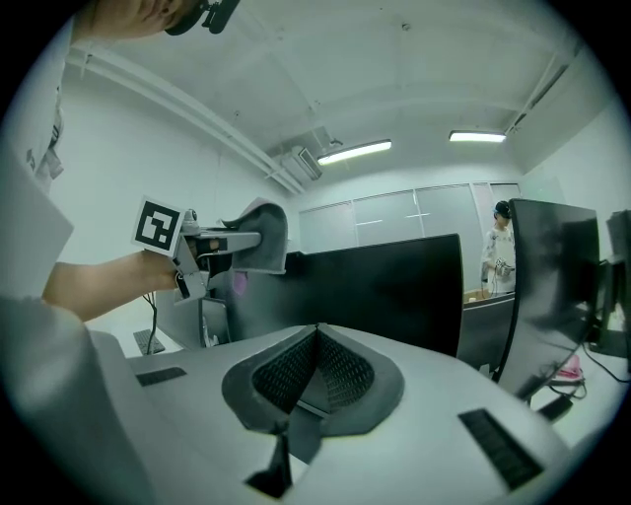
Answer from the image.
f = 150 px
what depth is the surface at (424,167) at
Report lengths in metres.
2.251 metres
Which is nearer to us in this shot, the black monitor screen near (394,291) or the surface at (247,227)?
The black monitor screen near (394,291)
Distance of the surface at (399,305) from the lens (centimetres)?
15.1 centimetres
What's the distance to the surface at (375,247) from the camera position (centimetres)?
17.0 centimetres
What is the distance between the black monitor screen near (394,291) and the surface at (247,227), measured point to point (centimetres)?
25.0 centimetres
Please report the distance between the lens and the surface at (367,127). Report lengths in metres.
2.275 metres
